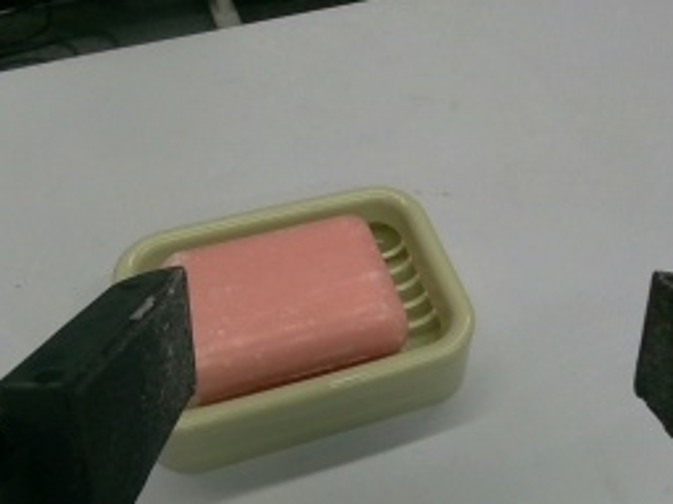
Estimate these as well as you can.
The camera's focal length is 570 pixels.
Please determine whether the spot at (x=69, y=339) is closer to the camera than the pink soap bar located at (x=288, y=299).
Yes.

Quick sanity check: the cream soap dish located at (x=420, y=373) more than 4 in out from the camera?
Yes.

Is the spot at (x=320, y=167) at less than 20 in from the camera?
Yes.

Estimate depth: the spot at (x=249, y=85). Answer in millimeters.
Roughly 336 mm.

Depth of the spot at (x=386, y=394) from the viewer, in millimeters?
Roughly 196 mm.

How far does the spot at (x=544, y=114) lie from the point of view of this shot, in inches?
Roughly 12.5 in.

